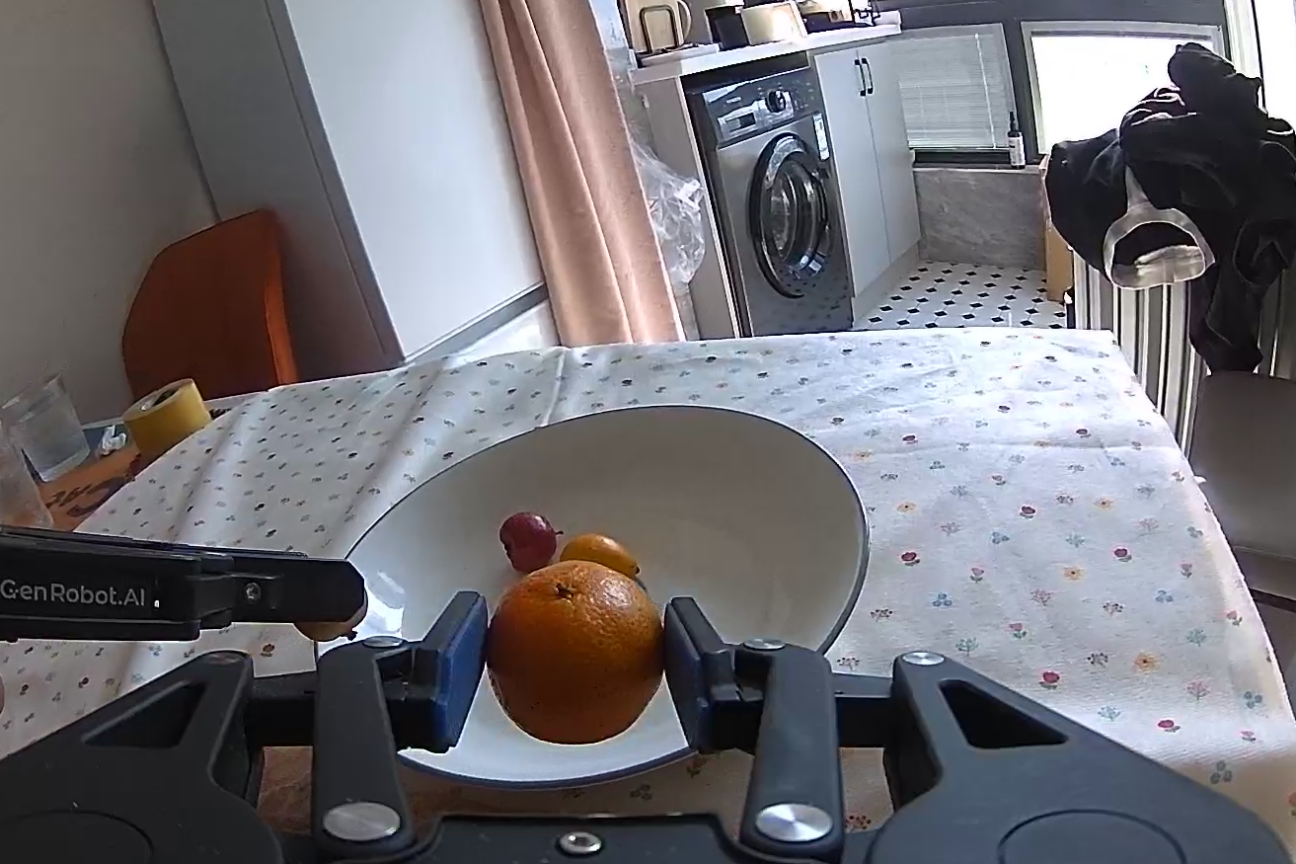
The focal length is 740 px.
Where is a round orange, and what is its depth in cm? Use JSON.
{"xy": [575, 651], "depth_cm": 12.2}
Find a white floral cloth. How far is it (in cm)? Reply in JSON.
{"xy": [1003, 473], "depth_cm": 28.7}
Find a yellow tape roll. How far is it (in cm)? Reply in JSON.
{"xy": [167, 413], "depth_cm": 59.6}
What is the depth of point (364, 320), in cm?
114.2
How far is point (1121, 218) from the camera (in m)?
0.808
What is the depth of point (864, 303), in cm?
222.0
